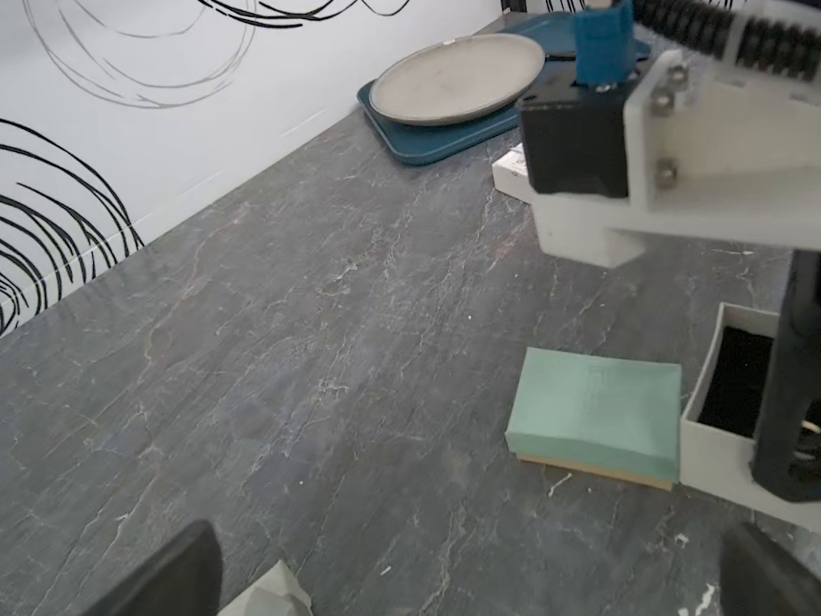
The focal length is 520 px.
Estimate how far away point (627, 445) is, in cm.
23.6
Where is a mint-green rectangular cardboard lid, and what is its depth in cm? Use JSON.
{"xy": [597, 409], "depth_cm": 25.2}
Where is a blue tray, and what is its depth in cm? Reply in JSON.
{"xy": [413, 143], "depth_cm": 52.8}
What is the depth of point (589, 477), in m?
0.259
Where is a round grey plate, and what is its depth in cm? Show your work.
Location: (459, 79)
Opposite edges: (370, 102), (545, 58)
Span in pixels = √((545 − 370)² + (102 − 58)²) = 180 px
Real span ≈ 20.0 cm
Depth = focal length × real span ÷ span in pixels = 520 × 20.0 ÷ 180 = 57.8 cm
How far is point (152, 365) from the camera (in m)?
0.382
